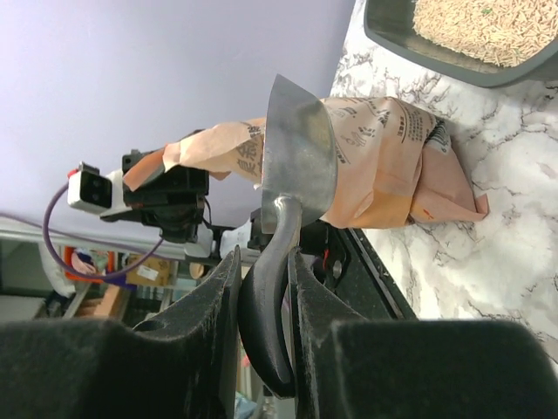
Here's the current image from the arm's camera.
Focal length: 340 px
how much farther is the surface at [51, 302] compared to the surface at [280, 194]
(in cm) 246.5 cm
If I drew a straight line from the surface at [371, 307] to the surface at [280, 194], how long would it be, in cm? 33.2 cm
Could you estimate how far the surface at [300, 178] is from the camera, in cm? 17.3 cm
depth of the surface at [143, 274]
(in cm) 248.3 cm
How much distance lies between the surface at [51, 302] and the surface at [37, 37], point to point, in cm? 258.7 cm
quick q: the surface at [371, 307] under 20 cm from the cam? no
What's the distance to the surface at [225, 223] from the camera position, in cm? 93.3 cm
Work out how far the surface at [37, 37] is from the camera's viewpoint. (in cm) 66.7 cm
